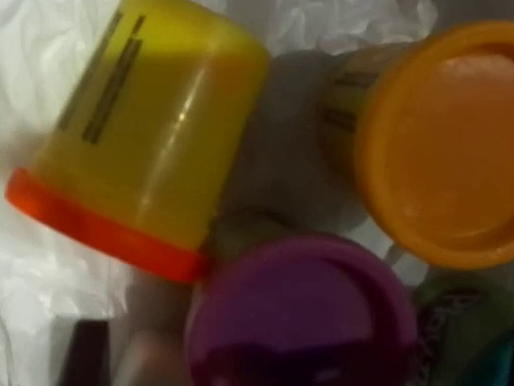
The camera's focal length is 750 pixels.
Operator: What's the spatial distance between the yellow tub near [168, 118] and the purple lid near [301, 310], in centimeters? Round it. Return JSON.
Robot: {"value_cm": 5}
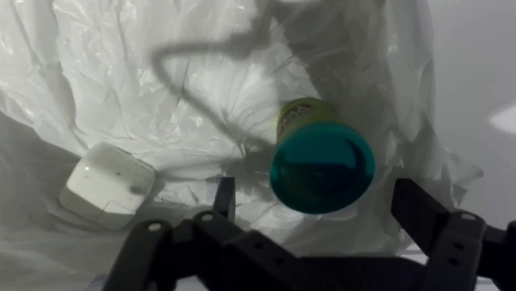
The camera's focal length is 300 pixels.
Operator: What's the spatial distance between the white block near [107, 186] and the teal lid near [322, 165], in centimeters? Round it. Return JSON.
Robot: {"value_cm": 13}
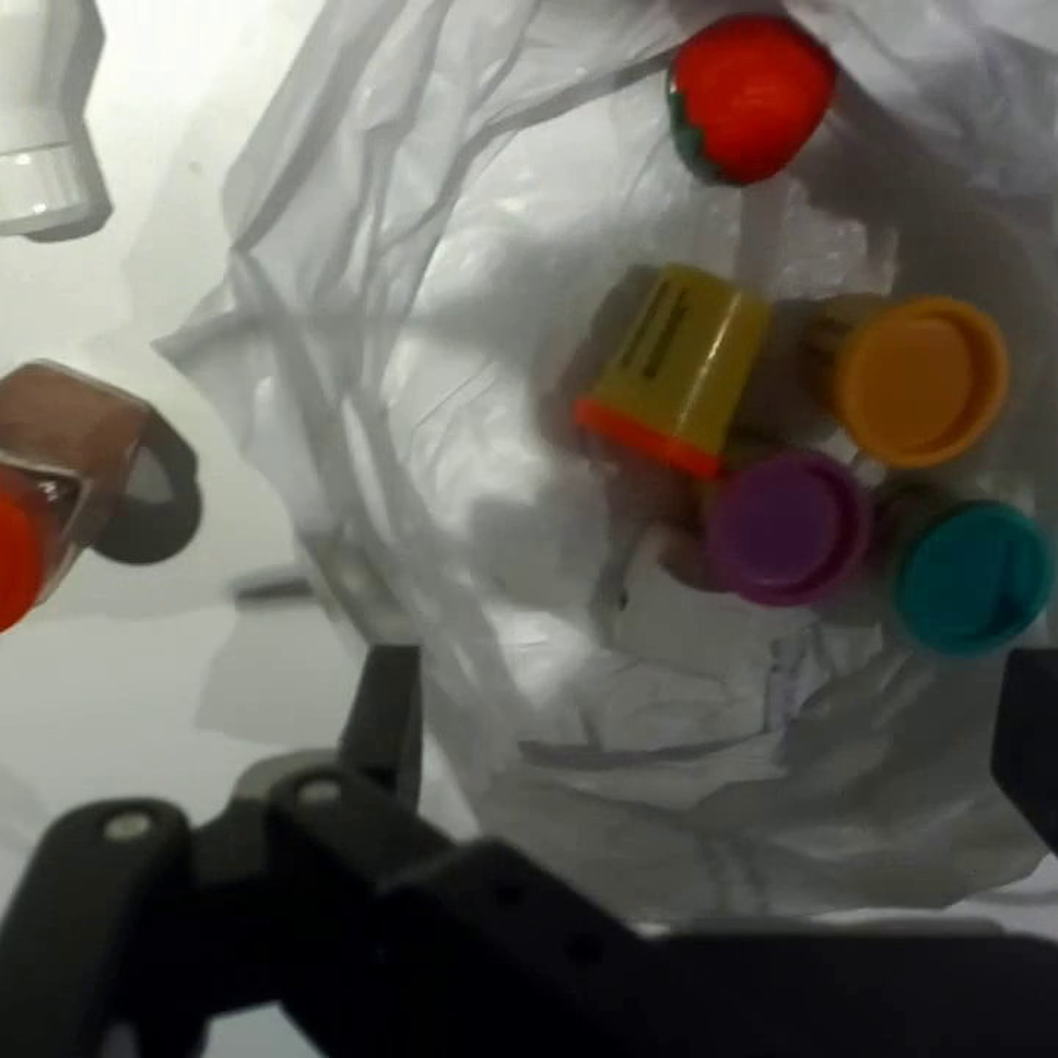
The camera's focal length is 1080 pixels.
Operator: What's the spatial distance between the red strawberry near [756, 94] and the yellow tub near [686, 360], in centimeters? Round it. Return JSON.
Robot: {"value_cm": 8}
